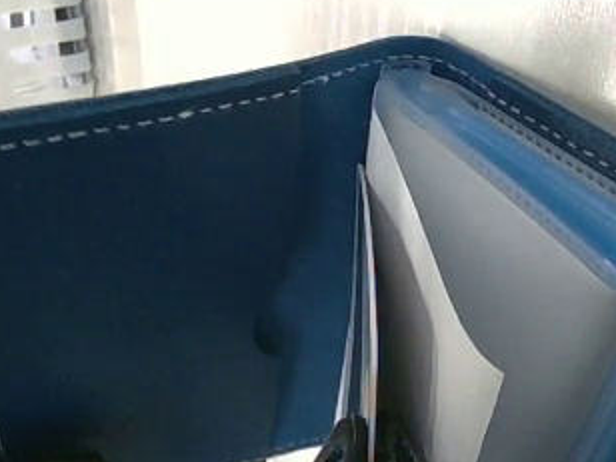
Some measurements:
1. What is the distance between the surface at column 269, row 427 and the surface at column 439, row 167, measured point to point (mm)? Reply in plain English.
About 77 mm.
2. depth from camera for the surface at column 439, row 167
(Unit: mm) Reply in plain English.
I'd estimate 118 mm.
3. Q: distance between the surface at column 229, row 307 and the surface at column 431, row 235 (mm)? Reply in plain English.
Somewhere around 42 mm.
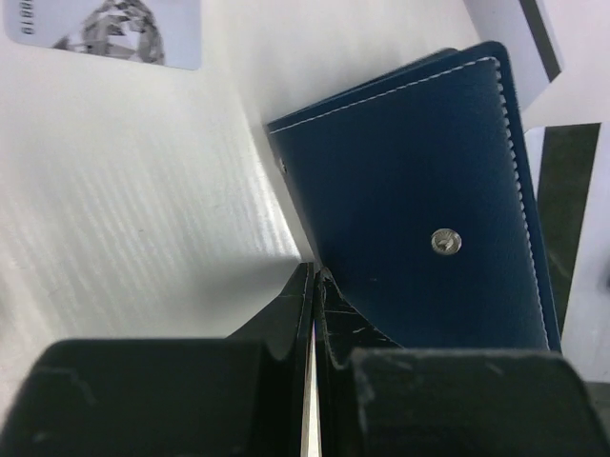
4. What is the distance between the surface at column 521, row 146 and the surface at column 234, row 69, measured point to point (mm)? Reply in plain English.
About 96 mm.
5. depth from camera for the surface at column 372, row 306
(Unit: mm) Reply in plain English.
I'd estimate 139 mm.
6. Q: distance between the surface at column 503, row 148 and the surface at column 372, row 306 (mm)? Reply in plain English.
Somewhere around 72 mm.
